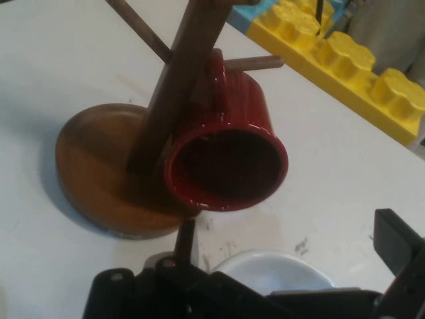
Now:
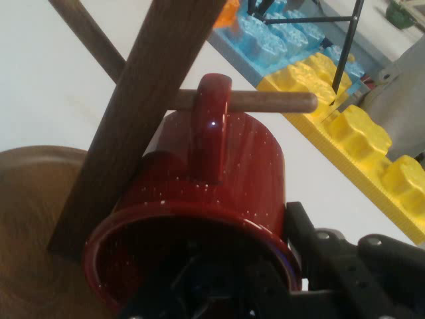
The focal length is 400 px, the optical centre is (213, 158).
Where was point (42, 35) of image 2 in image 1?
[71, 25]
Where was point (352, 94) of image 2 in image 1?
[337, 21]
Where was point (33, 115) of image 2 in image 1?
[85, 87]
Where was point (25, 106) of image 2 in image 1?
[78, 81]
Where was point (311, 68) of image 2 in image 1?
[293, 3]
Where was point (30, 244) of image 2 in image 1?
[112, 167]
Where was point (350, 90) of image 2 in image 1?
[334, 17]
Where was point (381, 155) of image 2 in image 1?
[366, 72]
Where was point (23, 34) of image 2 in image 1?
[58, 27]
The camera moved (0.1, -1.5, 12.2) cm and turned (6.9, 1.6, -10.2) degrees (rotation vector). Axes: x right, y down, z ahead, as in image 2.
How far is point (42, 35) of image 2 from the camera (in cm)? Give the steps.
Match in image 1: (71, 25)
Lens distortion: small
Without the rotation = (71, 25) rotated by (-6.9, -1.6, 10.2) degrees = (85, 52)
Parallax in x = 85 − 42 = 43 px
Pixels from centre = 85 − 213 = -128 px
Depth = (focal length × move right − pixels from centre × move ahead) / parallax = (400 × 0.1 − (-128) × 12.2) / 43 = (40 − (-1561.6)) / 43 = 1601.6 / 43 = 37.2 cm
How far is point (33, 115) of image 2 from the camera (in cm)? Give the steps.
Match in image 1: (85, 87)
Lens distortion: small
Without the rotation = (85, 87) rotated by (-6.9, -1.6, 10.2) degrees = (85, 113)
Parallax in x = 85 − 33 = 52 px
Pixels from centre = 85 − 213 = -128 px
Depth = (focal length × move right − pixels from centre × move ahead) / parallax = (400 × 0.1 − (-128) × 12.2) / 52 = (40 − (-1561.6)) / 52 = 1601.6 / 52 = 30.8 cm
